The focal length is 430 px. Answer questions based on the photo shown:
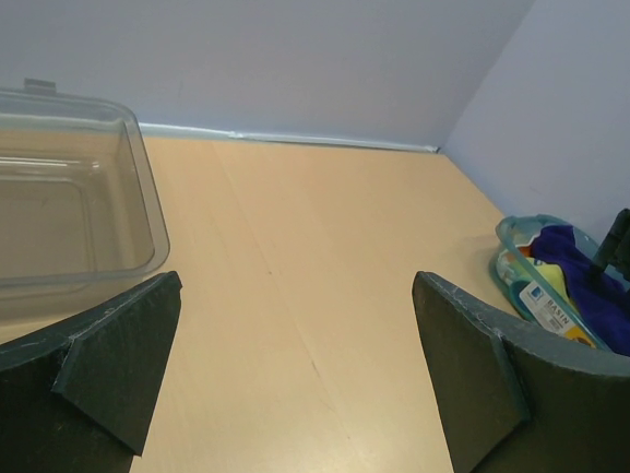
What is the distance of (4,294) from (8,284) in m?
0.020

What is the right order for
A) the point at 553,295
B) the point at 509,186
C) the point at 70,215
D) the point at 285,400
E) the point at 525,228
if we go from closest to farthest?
the point at 285,400 → the point at 70,215 → the point at 553,295 → the point at 525,228 → the point at 509,186

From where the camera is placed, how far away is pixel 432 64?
88.1 centimetres

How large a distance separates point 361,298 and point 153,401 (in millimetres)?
470

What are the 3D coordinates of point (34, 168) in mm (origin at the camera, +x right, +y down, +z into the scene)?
(-364, -88, 547)

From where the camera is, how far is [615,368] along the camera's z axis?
6.5 cm

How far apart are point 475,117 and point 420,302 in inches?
38.21

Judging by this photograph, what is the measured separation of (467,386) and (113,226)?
515mm

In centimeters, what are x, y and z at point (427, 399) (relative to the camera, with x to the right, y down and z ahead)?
(13.2, 19.2, 50.3)

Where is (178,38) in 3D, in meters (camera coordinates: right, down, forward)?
(-0.208, -0.301, 0.643)

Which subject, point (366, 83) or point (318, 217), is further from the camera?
point (366, 83)

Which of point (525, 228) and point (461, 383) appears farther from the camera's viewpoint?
point (525, 228)

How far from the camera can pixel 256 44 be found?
2.291ft

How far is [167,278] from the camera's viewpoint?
0.140m

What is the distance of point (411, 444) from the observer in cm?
45.3

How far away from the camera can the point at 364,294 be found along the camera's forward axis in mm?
589

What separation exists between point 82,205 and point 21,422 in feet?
1.730

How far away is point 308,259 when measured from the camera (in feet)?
1.969

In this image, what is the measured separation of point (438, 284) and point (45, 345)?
100 millimetres

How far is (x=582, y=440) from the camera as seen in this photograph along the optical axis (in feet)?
0.198

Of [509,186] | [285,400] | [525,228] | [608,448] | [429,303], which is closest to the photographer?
[608,448]

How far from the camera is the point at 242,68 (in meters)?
0.721

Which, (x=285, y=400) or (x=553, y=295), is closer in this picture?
(x=285, y=400)
